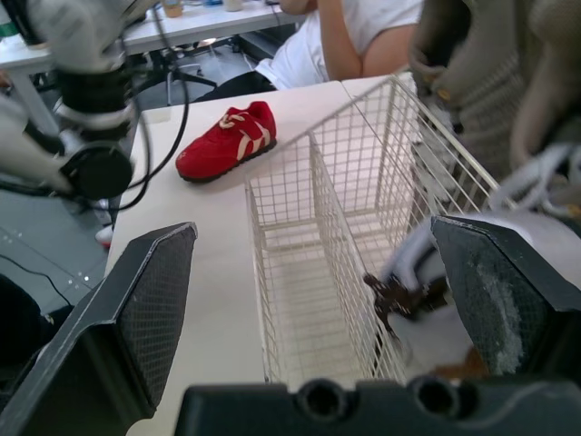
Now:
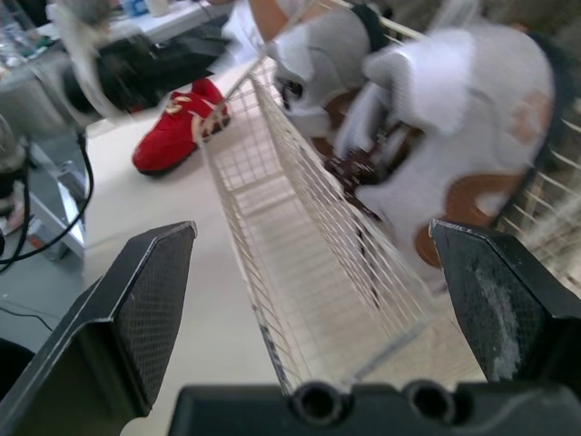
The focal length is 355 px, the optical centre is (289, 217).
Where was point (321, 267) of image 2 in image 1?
[328, 324]
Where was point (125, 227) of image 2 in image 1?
[154, 227]
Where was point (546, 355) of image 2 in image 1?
on the gripper
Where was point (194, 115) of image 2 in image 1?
[244, 135]
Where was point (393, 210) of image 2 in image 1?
[415, 349]
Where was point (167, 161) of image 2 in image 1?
[208, 172]
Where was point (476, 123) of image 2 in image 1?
hidden
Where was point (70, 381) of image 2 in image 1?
on the gripper
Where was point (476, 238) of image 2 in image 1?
on the gripper
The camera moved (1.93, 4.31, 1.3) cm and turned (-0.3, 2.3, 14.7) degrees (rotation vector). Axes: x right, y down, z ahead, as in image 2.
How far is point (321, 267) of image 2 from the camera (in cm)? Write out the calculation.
Same point in image 1: (328, 324)
Lens distortion: small
Without the rotation = (328, 324) rotated by (0.3, -2.3, -14.7) degrees = (339, 310)
Disparity in y = 310 - 267 = 43 px
Pixels from centre = 310 - 217 = 93 px
Depth = (focal length * move down - pixels from centre * move ahead) / disparity = (355 * 4.31 - 93 * 1.3) / 43 = (1530.05 - 120.9) / 43 = 1409.15 / 43 = 32.8 cm
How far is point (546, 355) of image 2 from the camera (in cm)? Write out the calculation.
Same point in image 1: it moves with the camera, so can't triangulate
Estimated depth ~ 6.0 cm
